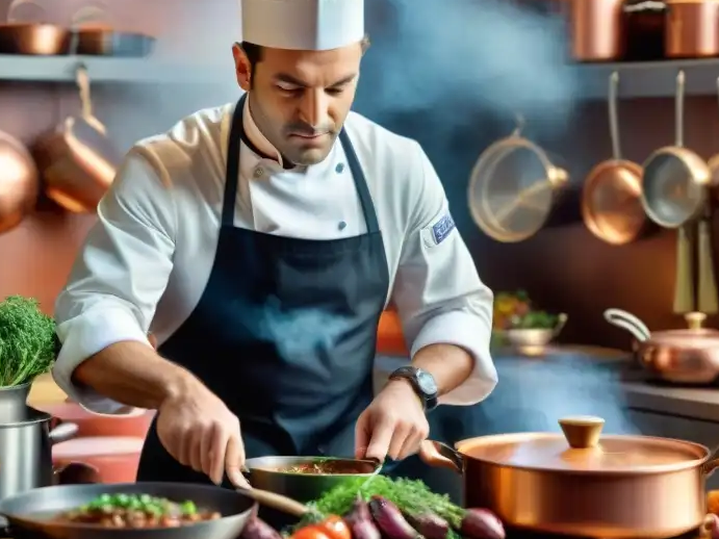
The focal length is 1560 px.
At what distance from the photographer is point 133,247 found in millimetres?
2626

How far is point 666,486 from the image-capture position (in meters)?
2.09

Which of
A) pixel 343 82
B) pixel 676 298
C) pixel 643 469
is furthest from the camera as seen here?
pixel 676 298

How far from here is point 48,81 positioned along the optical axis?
479 cm

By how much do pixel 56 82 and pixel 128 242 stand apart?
91.0 inches

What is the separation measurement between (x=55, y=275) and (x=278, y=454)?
2.26m

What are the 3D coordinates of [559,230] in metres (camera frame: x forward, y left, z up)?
(5.11, -0.65, 0.13)

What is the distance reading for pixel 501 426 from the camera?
4.49m

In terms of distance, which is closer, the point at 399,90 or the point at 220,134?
the point at 220,134

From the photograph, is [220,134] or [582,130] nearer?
[220,134]

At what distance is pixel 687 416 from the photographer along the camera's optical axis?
4.01 metres

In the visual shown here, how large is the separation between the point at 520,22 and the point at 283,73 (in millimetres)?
2473

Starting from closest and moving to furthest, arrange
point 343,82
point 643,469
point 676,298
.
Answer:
point 643,469
point 343,82
point 676,298

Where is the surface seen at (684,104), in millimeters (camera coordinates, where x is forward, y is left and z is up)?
(4628, -952, 485)

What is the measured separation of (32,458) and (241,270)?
1.81ft

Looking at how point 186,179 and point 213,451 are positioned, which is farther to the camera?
point 186,179

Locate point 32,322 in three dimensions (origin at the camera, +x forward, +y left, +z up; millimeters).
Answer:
(2433, 512, -83)

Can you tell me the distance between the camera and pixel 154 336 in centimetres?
287

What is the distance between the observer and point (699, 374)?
410 centimetres

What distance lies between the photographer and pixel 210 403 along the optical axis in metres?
2.24

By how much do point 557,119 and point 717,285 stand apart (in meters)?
0.81

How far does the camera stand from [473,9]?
487 centimetres

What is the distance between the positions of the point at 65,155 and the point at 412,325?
2.12 m
